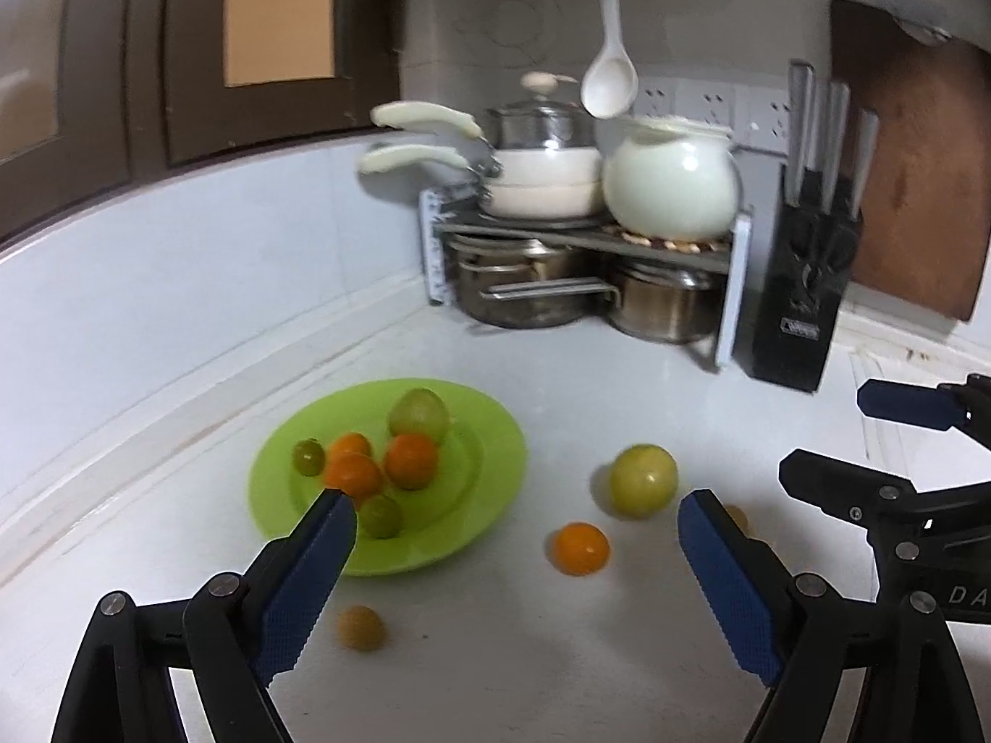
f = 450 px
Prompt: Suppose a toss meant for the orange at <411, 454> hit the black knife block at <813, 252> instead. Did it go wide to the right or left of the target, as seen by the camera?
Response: right

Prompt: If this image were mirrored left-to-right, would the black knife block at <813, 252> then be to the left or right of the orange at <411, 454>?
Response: left

